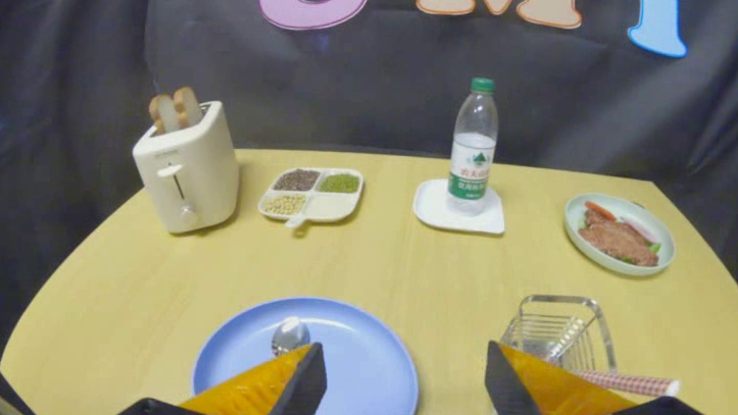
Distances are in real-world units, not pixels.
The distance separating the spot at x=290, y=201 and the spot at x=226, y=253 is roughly 13.7 cm.
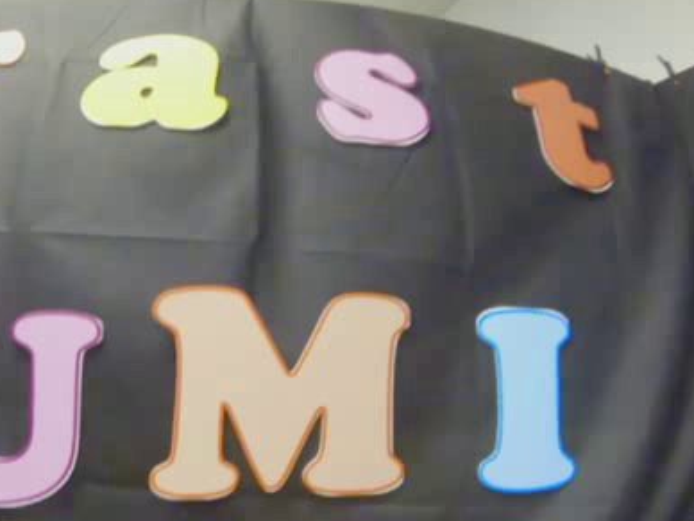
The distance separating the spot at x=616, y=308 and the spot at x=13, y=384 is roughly 93.9 cm.
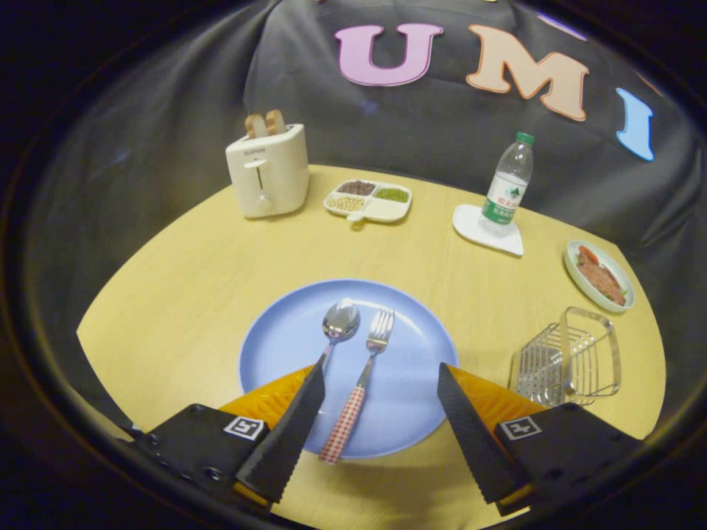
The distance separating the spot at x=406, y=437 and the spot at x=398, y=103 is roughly 72.5 cm.
